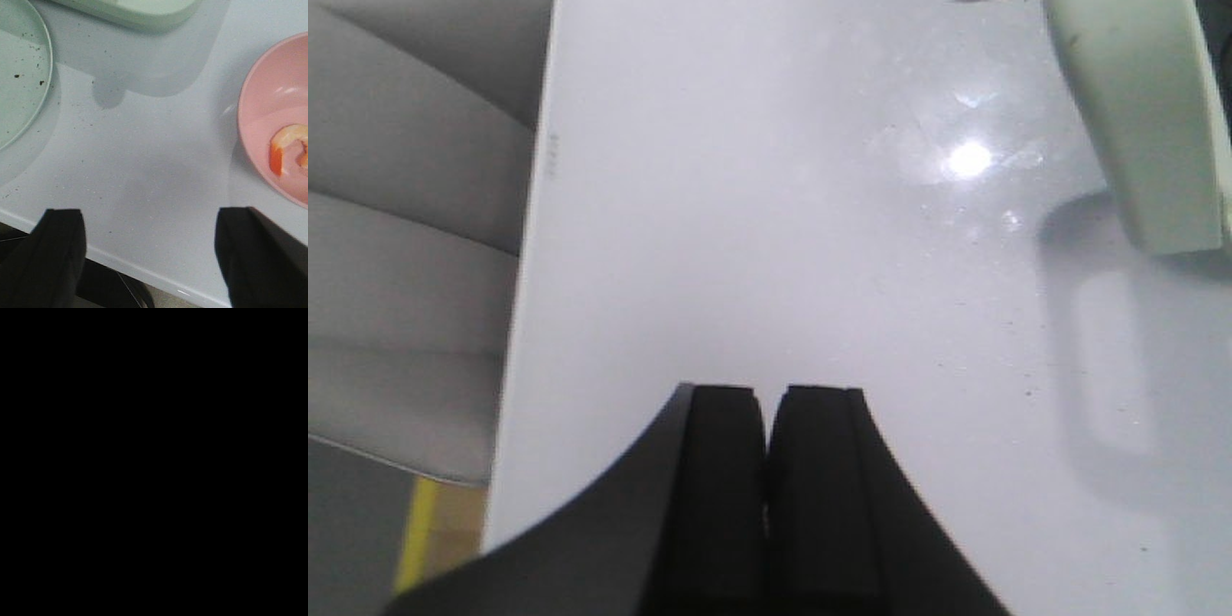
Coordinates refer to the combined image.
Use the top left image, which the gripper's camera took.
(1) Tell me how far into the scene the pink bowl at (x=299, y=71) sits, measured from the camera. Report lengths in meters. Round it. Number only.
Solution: 0.27
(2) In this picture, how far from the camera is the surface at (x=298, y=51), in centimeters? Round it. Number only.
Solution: 25
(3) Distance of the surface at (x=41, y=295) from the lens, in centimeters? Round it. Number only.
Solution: 7
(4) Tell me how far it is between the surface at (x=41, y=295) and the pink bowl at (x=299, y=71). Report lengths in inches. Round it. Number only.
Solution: 10
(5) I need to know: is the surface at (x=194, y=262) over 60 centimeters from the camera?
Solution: nope
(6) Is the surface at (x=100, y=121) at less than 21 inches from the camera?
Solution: yep
